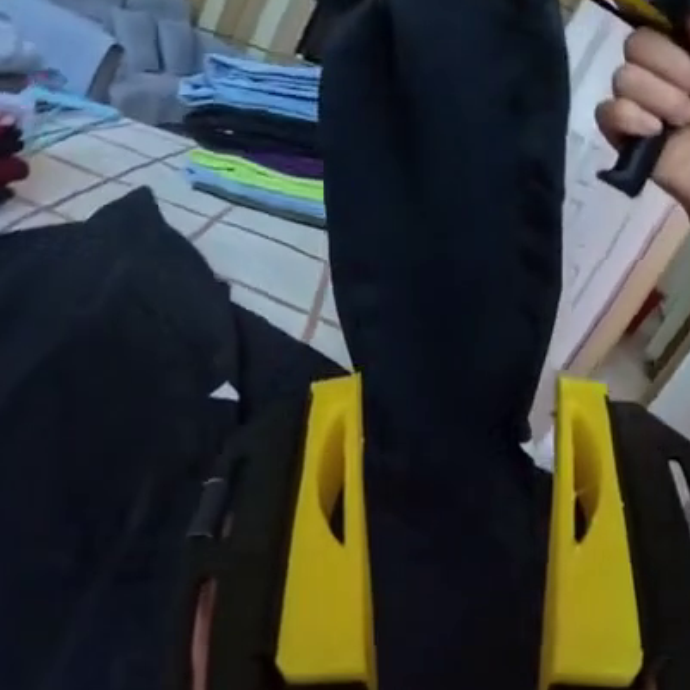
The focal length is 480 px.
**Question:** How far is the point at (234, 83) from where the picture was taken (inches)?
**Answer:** That's 38.4 in.

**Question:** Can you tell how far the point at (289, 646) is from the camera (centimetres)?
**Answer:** The point at (289, 646) sits about 6.3 cm away.

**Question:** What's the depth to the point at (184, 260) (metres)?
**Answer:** Estimated at 0.646 m.

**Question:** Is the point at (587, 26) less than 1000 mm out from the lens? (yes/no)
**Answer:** no

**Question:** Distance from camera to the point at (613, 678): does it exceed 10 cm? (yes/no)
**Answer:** no

